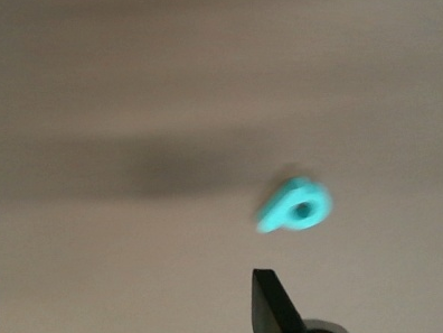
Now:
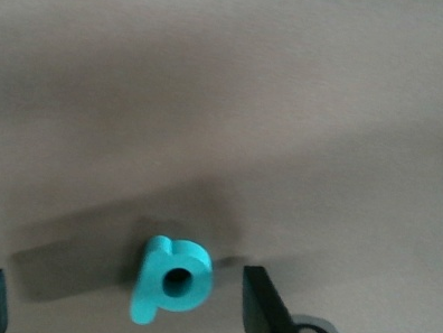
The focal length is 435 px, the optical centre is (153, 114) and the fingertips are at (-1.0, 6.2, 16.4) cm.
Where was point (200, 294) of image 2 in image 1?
[316, 219]
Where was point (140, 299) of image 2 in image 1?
[269, 219]
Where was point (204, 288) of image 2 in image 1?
[321, 215]
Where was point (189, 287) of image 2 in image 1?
[308, 215]
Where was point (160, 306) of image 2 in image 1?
[282, 224]
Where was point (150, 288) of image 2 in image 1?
[283, 211]
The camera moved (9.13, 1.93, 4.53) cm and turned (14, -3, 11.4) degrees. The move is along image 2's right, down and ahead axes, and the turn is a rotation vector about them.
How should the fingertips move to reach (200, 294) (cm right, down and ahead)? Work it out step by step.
In image 1: (316, 219)
Lens distortion: small
With the camera's turn undone = (316, 219) rotated by (-14, 3, -11.4) degrees = (389, 302)
Disparity in x = 389 - 200 = 189 px
Pixels from centre = 389 - 153 = 236 px
Depth = (focal length · move right - pixels from centre · move ahead) / disparity = (435 · 9.13 - 236 · 4.53) / 189 = (3971.55 - 1069.08) / 189 = 2902.47 / 189 = 15.4 cm
Right of the camera = (x - centre x) · depth / focal length = (200 - 153) · 15.4 / 435 = 1.7 cm
Down from the camera = (y - centre y) · depth / focal length = (294 - 114) · 15.4 / 435 = 6.4 cm
From the fingertips = (right, down, depth) - fingertips = (1.7, 6.4, 15.4) - (-1.0, 6.2, 16.4) = (2.7, 0.2, -1.0) cm
Between the fingers? maybe
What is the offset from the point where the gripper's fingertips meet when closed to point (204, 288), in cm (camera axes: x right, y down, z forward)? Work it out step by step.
In image 1: (321, 215)
Lens distortion: small
With the camera's turn undone = (321, 215) rotated by (-14, 3, -11.4) degrees = (393, 296)
Disparity in x = 393 - 204 = 189 px
Pixels from centre = 393 - 153 = 240 px
Depth = (focal length · move right - pixels from centre · move ahead) / disparity = (435 · 9.13 - 240 · 4.53) / 189 = (3971.55 - 1087.2) / 189 = 2884.35 / 189 = 15.3 cm
Right of the camera = (x - centre x) · depth / focal length = (204 - 153) · 15.3 / 435 = 1.8 cm
Down from the camera = (y - centre y) · depth / focal length = (288 - 114) · 15.3 / 435 = 6.1 cm
From the fingertips = (right, down, depth) - fingertips = (1.8, 6.1, 15.3) - (-1.0, 6.2, 16.4) = (2.8, -0.1, -1.1) cm
Between the fingers? maybe
